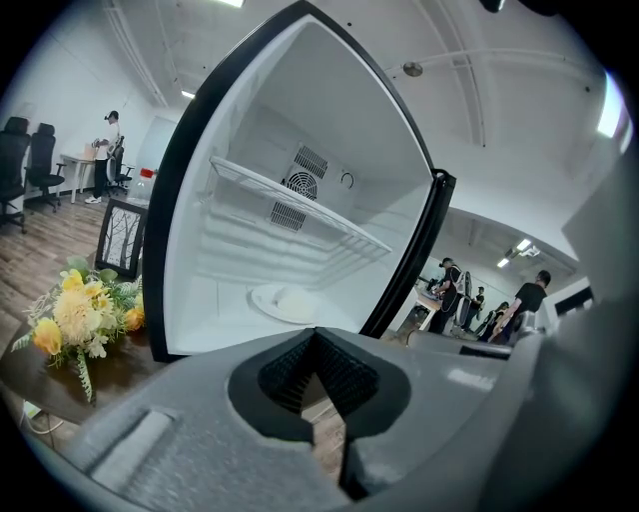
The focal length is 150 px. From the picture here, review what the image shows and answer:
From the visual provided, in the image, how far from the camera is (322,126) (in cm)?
26.1

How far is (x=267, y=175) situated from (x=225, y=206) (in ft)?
0.36

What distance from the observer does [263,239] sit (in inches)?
13.80

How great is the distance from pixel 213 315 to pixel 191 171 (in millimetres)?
204

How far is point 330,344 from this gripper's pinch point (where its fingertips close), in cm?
2.4

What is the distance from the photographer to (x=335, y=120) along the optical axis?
0.23 metres

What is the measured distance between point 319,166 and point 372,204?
0.17 metres

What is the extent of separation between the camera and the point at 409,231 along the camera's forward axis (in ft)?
1.01

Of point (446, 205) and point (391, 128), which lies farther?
point (446, 205)

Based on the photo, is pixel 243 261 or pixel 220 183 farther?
pixel 243 261

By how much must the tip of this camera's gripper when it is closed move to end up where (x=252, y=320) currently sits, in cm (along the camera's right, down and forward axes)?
(-12.0, 5.9, 12.3)

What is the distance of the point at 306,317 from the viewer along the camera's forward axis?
0.31 m

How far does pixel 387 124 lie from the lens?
19.5 cm

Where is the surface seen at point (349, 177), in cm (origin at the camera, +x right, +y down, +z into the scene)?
(9.5, -22.7, 41.2)

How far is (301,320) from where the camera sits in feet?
0.95

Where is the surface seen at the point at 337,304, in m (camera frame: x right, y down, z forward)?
(0.057, 0.141, 0.410)

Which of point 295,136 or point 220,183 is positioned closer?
point 220,183

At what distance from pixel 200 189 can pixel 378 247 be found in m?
0.36

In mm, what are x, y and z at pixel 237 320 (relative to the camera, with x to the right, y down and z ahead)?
(-130, 107, 216)

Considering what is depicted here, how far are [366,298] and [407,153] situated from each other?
1.102 feet

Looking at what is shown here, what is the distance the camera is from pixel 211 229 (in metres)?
0.28

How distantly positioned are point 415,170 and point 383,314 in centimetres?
34.2

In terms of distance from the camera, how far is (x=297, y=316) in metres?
0.30

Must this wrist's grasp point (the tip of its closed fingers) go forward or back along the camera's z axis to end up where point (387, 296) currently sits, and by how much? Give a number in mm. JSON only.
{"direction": "forward", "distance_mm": 219}

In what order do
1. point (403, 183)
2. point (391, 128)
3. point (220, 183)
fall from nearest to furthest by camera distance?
point (391, 128) → point (220, 183) → point (403, 183)

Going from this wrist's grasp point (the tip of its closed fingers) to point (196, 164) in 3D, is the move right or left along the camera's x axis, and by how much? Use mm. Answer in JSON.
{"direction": "left", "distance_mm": 100}

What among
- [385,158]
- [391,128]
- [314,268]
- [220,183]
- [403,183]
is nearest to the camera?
[391,128]
